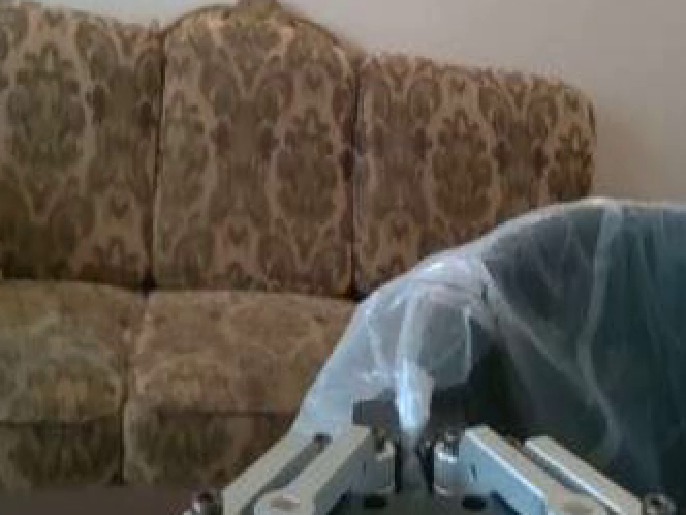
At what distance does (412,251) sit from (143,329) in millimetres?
739

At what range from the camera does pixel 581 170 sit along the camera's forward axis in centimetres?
199.5

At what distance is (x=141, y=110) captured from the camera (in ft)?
5.717

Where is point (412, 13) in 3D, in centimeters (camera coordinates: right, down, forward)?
(22.5, -59.9, 214.9)

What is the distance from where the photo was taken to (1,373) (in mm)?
1198

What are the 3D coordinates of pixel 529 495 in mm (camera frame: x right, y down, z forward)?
(53, 50, 191)

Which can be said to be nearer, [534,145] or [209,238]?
[209,238]

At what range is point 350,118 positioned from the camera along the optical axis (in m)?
1.873

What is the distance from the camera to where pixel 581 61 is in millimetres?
2301

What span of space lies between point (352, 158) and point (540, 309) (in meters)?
1.597

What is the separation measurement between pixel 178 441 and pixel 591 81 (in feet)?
5.784

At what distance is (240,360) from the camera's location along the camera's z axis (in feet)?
4.355

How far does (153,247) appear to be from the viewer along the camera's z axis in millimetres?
1740

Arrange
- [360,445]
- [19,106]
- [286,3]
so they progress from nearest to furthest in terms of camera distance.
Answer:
[360,445] → [19,106] → [286,3]

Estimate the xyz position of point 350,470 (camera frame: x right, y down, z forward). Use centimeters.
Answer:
(0.2, 4.9, 21.3)

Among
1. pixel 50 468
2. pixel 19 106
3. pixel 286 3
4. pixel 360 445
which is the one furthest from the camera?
pixel 286 3

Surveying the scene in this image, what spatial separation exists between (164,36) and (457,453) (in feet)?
5.676

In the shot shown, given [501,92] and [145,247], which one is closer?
[145,247]

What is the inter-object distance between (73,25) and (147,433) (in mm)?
899

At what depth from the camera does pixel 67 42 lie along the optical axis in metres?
1.691

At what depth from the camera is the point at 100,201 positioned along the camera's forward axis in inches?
67.06

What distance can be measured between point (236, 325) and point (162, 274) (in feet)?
1.127

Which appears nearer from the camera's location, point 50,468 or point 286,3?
point 50,468
